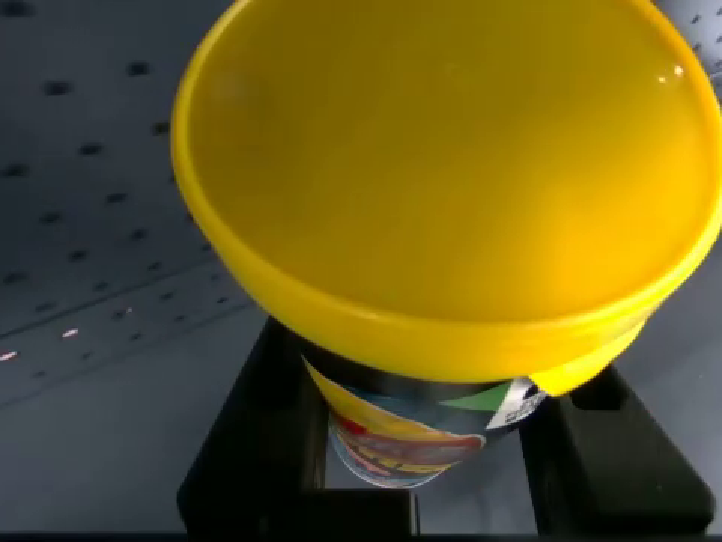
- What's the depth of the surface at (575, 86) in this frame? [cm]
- Approximately 6.0 centimeters
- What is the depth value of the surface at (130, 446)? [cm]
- Approximately 24.2 centimeters
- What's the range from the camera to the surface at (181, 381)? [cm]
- Approximately 26.3 centimeters
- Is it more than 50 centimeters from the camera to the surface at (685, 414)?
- No
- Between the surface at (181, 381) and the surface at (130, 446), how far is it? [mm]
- Approximately 38 millimeters
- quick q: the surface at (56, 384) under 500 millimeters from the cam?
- Yes
